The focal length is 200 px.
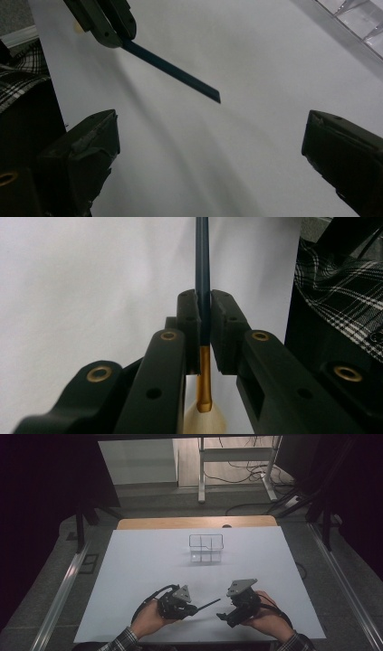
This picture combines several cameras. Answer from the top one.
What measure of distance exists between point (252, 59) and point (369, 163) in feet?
0.53

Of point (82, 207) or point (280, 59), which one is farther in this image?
point (280, 59)

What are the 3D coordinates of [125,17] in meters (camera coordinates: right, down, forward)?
(-0.046, -0.063, 0.137)

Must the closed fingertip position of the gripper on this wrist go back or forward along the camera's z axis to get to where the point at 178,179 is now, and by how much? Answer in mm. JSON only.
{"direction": "forward", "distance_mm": 49}

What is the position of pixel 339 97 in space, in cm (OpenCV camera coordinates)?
(14.4, -1.1, 18.9)

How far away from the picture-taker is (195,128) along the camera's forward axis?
178mm

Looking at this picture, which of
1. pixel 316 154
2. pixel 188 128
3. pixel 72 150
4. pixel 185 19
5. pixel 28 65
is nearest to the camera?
pixel 72 150

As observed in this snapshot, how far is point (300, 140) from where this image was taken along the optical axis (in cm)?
17.3

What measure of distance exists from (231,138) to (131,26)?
121 mm

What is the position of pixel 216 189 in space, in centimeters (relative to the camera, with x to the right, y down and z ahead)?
(2.0, 6.6, 15.8)

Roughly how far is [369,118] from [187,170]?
0.17m

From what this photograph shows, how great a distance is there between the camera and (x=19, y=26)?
3.601 feet

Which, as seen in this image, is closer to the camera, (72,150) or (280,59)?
(72,150)

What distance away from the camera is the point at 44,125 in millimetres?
189

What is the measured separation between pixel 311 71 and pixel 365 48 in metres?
0.07

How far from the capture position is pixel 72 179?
0.06 m

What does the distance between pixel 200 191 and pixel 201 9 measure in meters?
0.20

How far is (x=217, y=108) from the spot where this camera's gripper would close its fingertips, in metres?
0.07

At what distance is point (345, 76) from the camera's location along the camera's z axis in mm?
198

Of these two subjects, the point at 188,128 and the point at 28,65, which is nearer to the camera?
the point at 188,128

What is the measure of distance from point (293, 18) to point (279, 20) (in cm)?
1.8

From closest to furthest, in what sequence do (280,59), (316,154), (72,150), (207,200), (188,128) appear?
(72,150), (316,154), (207,200), (188,128), (280,59)

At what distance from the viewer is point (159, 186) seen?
0.523ft

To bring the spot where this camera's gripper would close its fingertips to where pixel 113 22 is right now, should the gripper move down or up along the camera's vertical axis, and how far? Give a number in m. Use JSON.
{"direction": "up", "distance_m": 0.069}

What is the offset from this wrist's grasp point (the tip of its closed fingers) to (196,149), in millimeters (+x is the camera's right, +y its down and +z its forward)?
(-4, 29, 58)

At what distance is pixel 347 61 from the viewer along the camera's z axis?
0.20m

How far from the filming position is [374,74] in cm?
19.9
